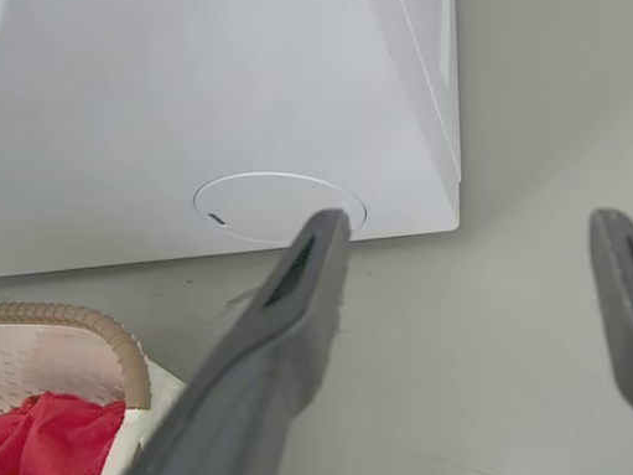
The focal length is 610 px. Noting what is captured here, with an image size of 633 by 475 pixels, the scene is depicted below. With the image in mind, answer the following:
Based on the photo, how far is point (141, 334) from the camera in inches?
21.43

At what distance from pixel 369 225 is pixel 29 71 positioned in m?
0.230

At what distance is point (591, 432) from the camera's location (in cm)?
38.0

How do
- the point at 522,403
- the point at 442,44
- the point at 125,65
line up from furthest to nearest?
the point at 442,44 > the point at 522,403 > the point at 125,65

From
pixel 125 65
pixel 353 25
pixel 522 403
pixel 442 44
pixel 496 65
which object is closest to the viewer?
pixel 353 25

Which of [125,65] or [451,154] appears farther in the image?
[451,154]

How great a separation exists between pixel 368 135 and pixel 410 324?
174mm

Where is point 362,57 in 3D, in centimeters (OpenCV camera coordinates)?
(2.1, -8.5, 28.5)

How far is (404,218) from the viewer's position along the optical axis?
439 millimetres

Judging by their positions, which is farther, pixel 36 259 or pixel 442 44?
pixel 36 259

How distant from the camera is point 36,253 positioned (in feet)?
1.769

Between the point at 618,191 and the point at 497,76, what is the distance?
0.160m

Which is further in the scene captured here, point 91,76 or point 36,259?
point 36,259

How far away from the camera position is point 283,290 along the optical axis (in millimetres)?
94

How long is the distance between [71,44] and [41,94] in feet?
0.162

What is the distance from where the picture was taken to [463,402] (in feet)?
1.383

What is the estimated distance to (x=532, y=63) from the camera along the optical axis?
1.701 ft

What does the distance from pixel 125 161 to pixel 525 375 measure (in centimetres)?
29.2

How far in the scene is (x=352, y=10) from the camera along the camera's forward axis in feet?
0.850

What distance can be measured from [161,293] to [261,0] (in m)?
0.342

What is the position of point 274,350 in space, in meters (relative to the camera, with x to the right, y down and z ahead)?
(-0.005, 0.014, 0.083)

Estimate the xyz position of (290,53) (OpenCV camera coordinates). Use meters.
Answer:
(-0.012, -0.086, 0.289)

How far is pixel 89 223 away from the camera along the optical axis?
477mm
